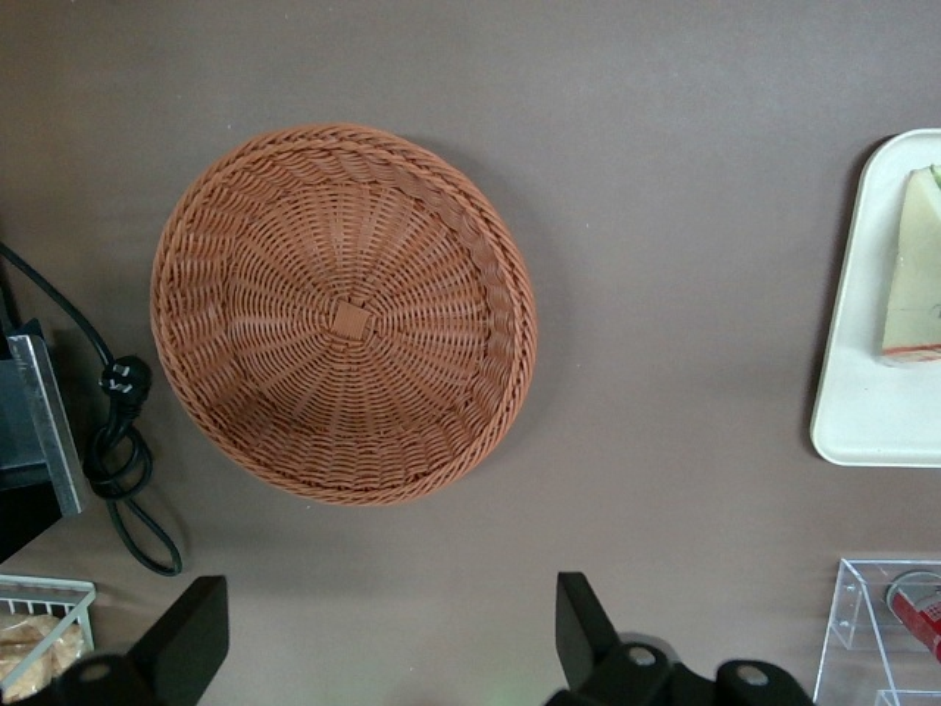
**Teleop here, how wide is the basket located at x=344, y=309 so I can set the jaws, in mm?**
About 289 millimetres

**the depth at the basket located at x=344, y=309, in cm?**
About 46.2 centimetres

